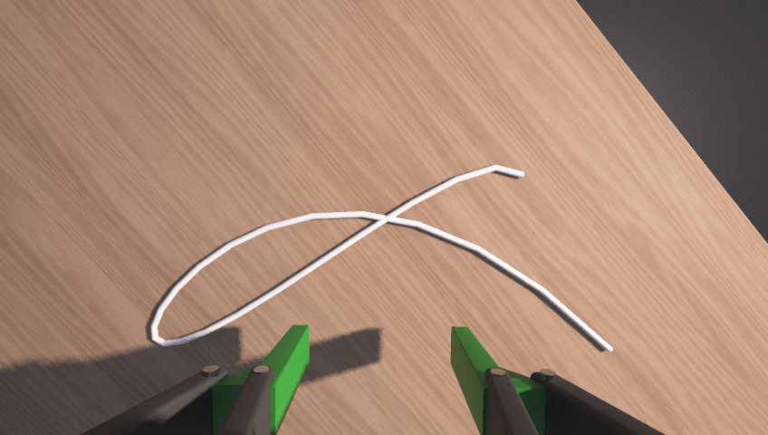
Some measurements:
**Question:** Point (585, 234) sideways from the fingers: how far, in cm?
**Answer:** 10.1 cm to the right

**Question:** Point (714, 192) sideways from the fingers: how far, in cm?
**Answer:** 16.5 cm to the right

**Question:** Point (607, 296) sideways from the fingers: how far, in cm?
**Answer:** 11.3 cm to the right

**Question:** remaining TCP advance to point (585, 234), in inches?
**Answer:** 1.1 in

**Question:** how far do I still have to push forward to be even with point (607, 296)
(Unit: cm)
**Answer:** 2.8 cm

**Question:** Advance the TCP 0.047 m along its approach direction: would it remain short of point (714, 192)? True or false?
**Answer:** false

